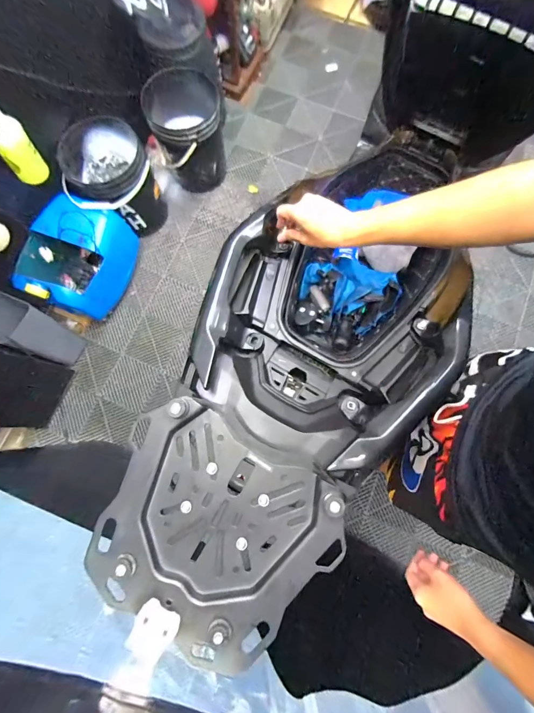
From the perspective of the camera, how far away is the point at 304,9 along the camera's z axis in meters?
1.738

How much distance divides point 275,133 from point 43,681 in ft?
6.471

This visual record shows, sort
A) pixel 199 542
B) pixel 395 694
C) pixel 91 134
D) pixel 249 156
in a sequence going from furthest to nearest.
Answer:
pixel 249 156
pixel 91 134
pixel 395 694
pixel 199 542

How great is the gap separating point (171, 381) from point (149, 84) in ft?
4.038

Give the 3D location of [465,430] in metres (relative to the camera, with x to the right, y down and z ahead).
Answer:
(0.326, 0.121, 0.513)

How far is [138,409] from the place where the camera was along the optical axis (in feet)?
4.636

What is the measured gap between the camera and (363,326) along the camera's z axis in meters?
0.616

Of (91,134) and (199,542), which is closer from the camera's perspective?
(199,542)

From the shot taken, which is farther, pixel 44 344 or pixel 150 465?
pixel 44 344

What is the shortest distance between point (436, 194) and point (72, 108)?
143.5 cm

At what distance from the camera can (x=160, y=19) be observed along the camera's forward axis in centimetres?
112.3

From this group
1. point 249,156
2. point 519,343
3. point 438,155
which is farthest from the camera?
point 249,156

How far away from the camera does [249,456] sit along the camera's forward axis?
16.19 inches

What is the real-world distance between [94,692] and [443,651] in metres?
0.708

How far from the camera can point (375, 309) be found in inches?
25.27

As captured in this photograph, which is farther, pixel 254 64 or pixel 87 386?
pixel 254 64

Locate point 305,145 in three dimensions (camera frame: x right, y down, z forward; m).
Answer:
(0.201, -1.103, 1.594)

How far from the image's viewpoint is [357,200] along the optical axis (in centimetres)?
82.1

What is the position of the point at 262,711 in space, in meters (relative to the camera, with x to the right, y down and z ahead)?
(-0.006, 0.550, 0.516)

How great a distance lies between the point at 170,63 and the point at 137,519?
5.460 ft

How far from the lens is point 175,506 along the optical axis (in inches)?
15.95

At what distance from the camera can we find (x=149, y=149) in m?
1.666

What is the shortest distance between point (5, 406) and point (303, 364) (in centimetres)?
125.5
